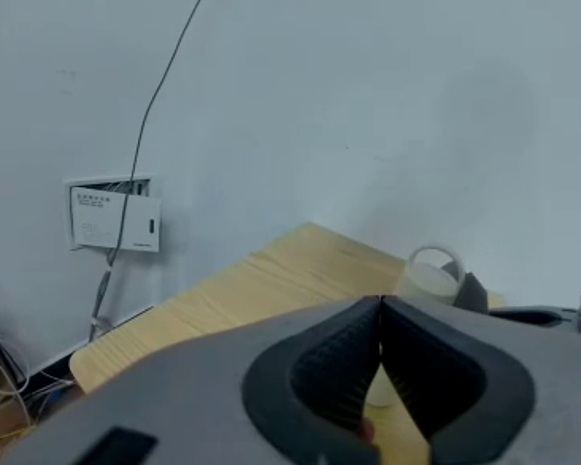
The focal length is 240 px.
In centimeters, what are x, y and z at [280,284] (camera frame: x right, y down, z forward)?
(-1.9, 9.2, 44.5)

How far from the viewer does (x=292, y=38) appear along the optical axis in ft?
1.91

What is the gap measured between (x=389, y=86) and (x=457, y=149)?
0.24m

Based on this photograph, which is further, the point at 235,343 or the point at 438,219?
the point at 438,219

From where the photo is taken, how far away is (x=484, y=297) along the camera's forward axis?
7.47 inches

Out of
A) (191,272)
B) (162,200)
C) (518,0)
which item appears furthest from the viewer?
(191,272)

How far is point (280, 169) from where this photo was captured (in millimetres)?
715

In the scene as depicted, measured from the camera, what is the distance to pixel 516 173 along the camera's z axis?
0.39m

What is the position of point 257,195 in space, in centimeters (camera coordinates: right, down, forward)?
(-10.5, -11.3, 78.3)

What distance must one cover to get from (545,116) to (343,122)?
1.755ft

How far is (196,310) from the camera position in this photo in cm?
35.7

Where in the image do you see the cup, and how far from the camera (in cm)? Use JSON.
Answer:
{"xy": [432, 273], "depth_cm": 19.5}

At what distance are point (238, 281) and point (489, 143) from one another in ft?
2.02

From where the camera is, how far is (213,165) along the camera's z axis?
85.1 centimetres

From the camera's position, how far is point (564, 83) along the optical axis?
243 millimetres

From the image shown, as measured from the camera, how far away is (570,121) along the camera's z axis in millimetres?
266

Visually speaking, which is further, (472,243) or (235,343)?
(472,243)

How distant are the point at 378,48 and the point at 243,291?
63.6cm
